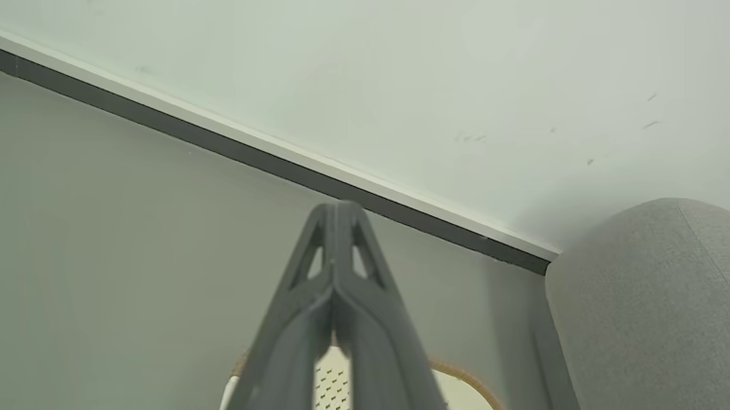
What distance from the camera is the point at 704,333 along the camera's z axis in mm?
510

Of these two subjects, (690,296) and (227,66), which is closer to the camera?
(690,296)

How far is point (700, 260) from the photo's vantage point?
56.0 cm

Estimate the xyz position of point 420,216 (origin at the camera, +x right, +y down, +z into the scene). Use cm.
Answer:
(9.8, 2.0, 82.9)

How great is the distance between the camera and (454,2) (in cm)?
59.9

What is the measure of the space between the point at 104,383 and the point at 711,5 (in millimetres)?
839

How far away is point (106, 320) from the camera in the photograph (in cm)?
51.3

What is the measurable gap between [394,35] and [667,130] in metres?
0.43

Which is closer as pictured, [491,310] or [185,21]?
[185,21]

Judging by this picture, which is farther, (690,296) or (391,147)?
(391,147)

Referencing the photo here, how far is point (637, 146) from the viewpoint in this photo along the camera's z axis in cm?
73.4

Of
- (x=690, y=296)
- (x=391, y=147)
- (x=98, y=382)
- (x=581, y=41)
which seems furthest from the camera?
(x=391, y=147)

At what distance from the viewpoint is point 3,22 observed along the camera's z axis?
2.004 feet

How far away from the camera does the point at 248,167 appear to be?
0.78 m

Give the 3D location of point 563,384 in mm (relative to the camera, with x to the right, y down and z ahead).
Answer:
(269, 242, 648)

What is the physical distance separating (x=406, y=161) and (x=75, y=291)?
0.50 meters

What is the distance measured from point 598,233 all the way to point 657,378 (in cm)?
21.9

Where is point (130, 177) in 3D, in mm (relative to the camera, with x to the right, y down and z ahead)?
(-336, -40, 652)

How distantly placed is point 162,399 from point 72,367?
0.10 m

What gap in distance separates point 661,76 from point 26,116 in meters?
0.89

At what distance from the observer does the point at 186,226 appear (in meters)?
0.65

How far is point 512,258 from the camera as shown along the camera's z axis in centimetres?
88.7

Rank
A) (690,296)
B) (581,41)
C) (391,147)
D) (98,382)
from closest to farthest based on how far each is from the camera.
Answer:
(98,382) → (690,296) → (581,41) → (391,147)
